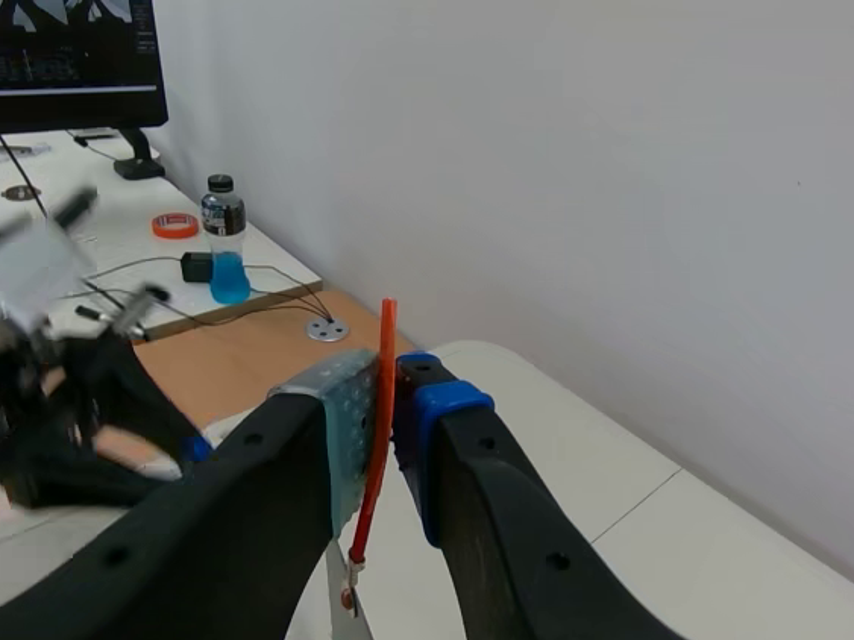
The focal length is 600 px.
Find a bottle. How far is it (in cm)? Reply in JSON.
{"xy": [222, 208], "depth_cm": 95.9}
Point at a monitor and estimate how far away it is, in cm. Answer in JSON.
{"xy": [37, 64], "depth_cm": 110.3}
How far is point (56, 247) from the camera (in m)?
0.211
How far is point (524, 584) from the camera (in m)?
0.062
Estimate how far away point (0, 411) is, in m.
0.260
